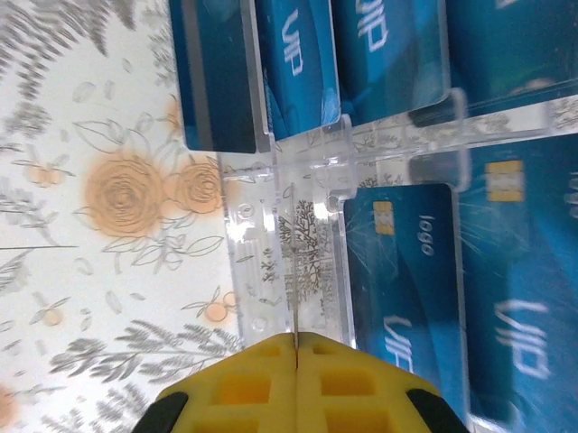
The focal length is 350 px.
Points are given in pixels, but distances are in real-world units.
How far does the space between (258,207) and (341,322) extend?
2.93 inches

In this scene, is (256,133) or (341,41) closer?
(341,41)

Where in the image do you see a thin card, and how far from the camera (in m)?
(295, 271), 0.181 m

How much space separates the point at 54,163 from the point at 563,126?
21.5 cm

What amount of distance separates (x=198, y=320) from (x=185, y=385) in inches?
5.21

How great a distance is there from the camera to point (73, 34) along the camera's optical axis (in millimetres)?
179

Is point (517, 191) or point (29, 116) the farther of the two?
point (29, 116)

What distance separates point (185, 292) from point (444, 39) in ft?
0.540

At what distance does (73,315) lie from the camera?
19.1cm

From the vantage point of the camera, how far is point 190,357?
0.636ft

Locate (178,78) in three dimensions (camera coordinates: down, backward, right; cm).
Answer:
(-5.0, -12.7, -4.1)

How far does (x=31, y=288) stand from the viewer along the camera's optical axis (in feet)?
0.624

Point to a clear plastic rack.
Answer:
(307, 171)

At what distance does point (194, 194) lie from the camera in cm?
18.6

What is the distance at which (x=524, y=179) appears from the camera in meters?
0.089

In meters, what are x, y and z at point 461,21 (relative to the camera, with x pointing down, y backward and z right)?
(-0.053, -0.095, 0.046)

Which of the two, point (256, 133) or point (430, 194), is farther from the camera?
point (256, 133)

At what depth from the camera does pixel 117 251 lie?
18.9cm

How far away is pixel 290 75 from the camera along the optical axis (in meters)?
0.133
